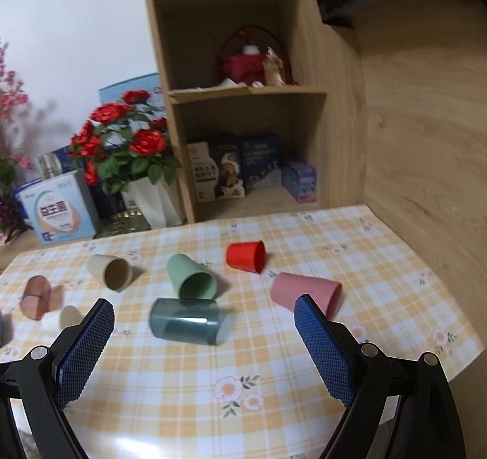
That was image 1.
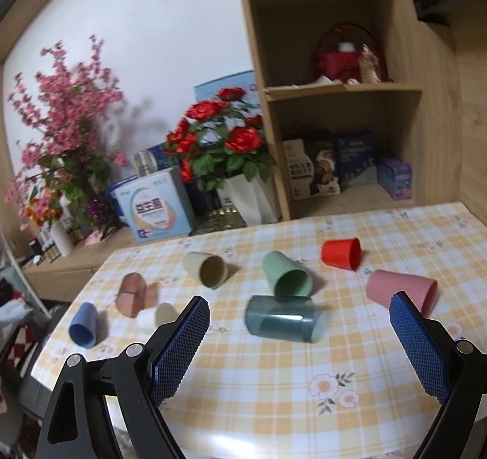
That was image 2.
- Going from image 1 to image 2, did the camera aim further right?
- No.
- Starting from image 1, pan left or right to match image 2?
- Left.
